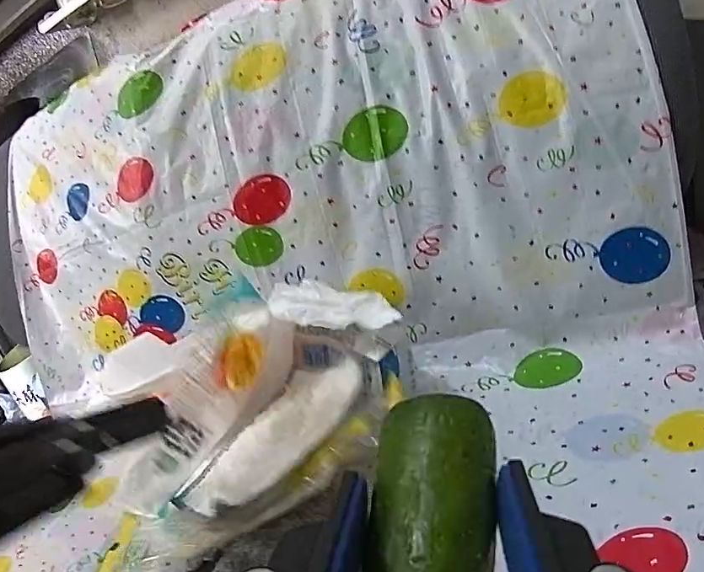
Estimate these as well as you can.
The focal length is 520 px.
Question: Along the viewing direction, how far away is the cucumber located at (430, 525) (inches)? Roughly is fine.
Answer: 4

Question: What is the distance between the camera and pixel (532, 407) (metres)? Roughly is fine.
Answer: 0.34

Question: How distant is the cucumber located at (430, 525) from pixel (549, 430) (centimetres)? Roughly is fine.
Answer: 24

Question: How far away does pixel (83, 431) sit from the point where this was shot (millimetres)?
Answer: 189

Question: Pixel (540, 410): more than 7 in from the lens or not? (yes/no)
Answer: Yes

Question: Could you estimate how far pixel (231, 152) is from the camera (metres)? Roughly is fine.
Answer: 0.42

